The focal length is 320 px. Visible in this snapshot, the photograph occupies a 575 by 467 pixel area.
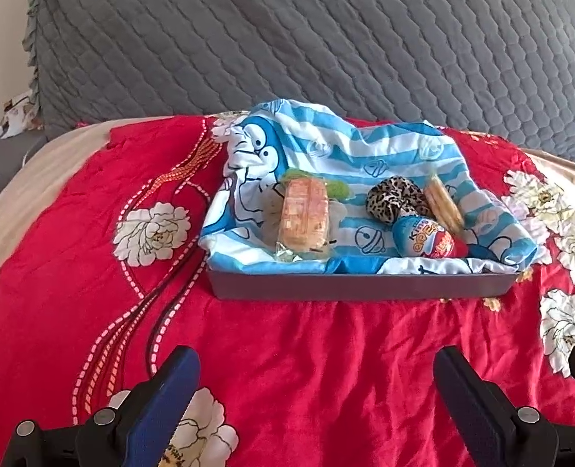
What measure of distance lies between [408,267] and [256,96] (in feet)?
1.617

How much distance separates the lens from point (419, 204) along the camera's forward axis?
0.342 metres

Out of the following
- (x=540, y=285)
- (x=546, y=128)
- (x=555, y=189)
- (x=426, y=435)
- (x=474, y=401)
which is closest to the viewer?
(x=474, y=401)

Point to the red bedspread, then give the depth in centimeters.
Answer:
[324,372], 22.7 centimeters

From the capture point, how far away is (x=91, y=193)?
0.352 m

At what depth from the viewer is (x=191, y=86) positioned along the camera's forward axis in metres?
0.578

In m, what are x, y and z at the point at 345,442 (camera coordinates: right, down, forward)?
(0.037, 0.144, 0.183)

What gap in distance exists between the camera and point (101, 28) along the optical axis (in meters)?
0.474

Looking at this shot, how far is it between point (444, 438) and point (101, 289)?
1.044 feet

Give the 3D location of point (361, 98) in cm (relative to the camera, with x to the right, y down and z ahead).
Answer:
(14.6, -28.3, 60.7)

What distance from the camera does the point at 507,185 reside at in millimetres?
410

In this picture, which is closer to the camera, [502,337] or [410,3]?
[502,337]

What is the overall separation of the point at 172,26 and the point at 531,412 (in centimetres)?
70.5

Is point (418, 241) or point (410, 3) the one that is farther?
point (410, 3)

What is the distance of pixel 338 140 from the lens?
399 millimetres

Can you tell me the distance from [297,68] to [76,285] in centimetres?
53.4

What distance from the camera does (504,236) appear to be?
0.266 metres

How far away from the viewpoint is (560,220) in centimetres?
35.2
